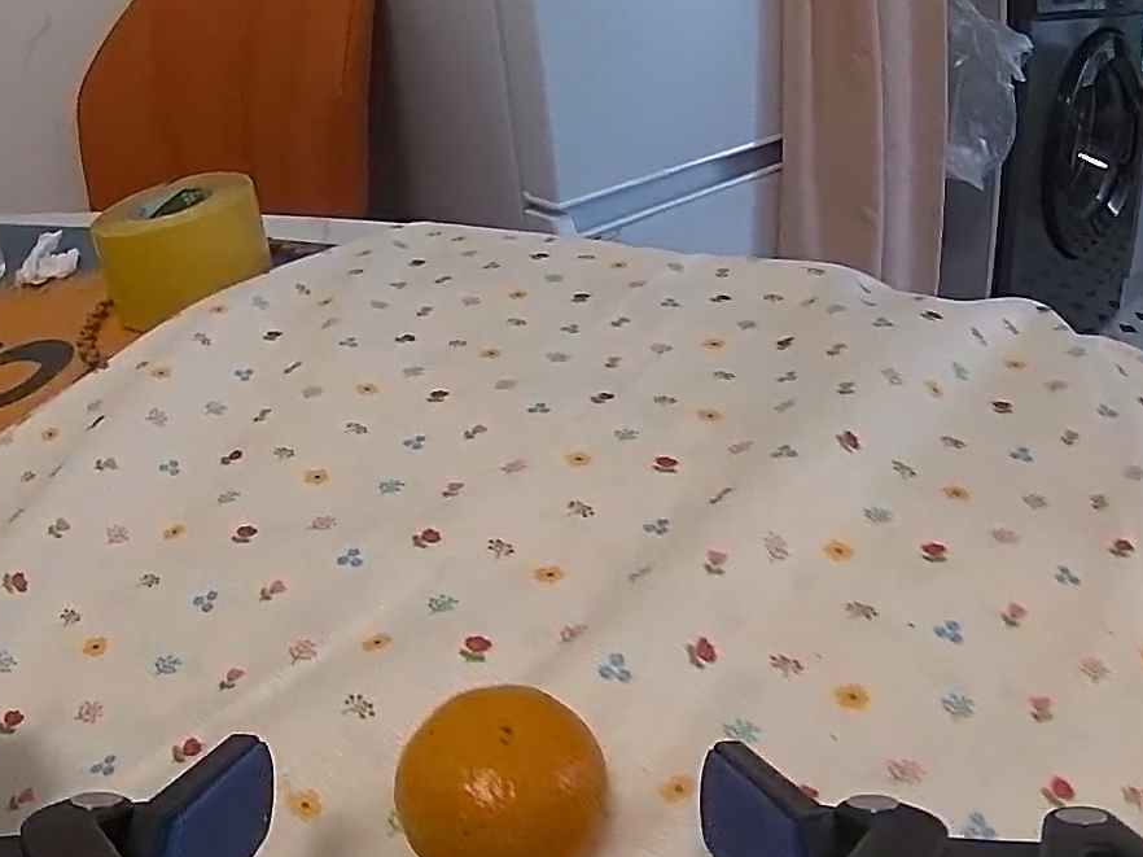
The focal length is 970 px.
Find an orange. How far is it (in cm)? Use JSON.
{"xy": [503, 775], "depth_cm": 16.4}
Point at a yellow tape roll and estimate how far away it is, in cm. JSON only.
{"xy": [179, 243], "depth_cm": 39.2}
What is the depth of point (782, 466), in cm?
25.5
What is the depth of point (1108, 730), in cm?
17.9
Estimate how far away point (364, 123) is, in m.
0.881
